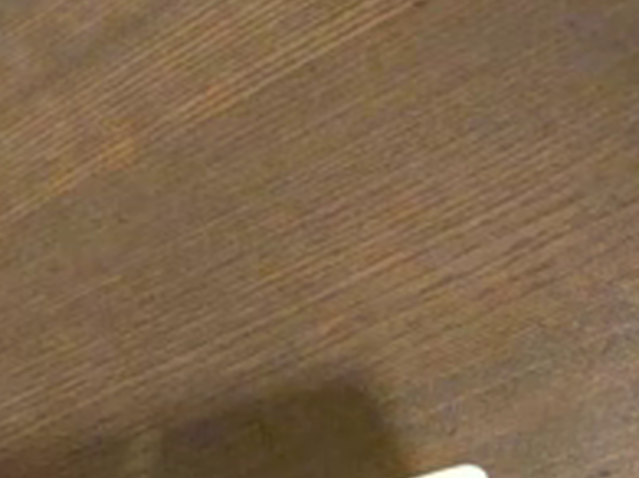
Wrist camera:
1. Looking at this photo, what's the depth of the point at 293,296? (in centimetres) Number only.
36.4
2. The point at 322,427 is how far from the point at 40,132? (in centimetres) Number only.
14.8
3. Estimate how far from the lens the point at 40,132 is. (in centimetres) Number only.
38.4
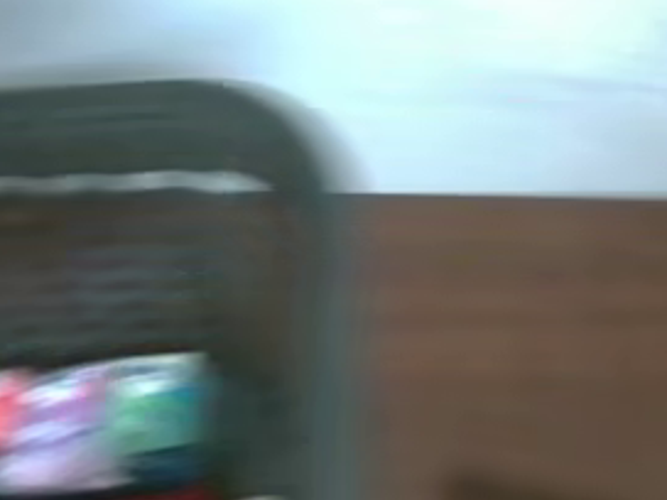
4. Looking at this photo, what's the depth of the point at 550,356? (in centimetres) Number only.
56.4
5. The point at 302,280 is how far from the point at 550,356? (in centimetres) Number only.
30.9
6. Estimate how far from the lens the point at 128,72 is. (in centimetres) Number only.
52.0
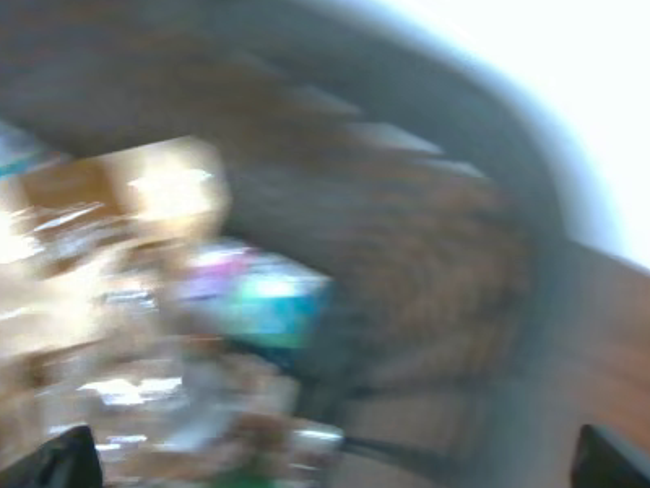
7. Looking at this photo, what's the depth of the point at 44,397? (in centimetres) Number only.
32.2
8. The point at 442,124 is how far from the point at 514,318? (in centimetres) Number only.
8.5
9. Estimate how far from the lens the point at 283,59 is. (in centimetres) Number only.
24.0
